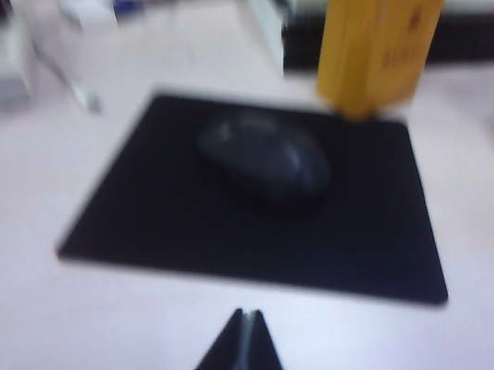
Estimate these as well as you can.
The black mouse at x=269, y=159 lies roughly 18 cm from the fingertips.
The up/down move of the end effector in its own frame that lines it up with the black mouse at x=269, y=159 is 6 cm down.
